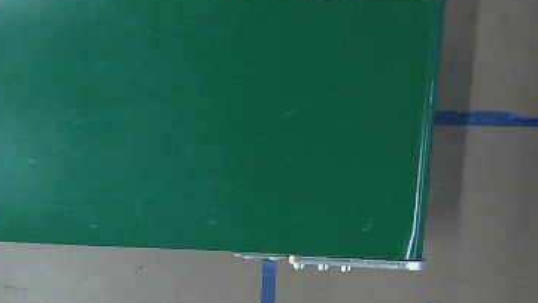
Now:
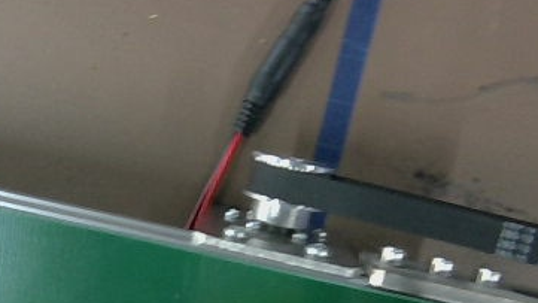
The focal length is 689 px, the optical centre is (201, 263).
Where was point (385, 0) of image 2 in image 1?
out of view
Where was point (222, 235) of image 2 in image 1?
out of view
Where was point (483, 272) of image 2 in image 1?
out of view
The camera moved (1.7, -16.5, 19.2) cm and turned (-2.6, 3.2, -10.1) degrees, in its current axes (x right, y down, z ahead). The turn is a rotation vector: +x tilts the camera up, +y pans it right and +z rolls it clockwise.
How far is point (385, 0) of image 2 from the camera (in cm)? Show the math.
Same point in image 1: out of view, so can't triangulate
Estimated depth ≈ 24.4 cm
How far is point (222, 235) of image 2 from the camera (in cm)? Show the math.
Same point in image 1: out of view, so can't triangulate
Estimated depth ≈ 20.2 cm
